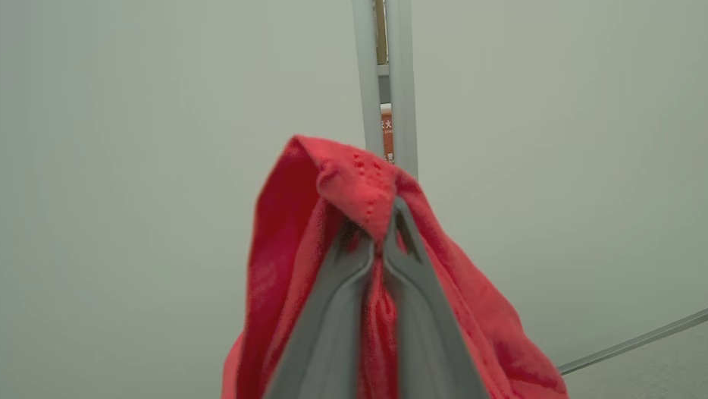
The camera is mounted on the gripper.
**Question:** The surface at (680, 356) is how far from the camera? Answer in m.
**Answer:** 0.456 meters

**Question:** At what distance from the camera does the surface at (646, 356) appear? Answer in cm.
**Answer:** 47.1 centimeters

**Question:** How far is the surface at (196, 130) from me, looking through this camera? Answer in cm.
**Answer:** 52.8 centimeters

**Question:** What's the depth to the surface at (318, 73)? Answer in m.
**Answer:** 0.550 meters

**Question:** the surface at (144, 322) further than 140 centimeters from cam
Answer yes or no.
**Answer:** no

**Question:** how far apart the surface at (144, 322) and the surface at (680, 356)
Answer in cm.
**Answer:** 75.6 centimeters

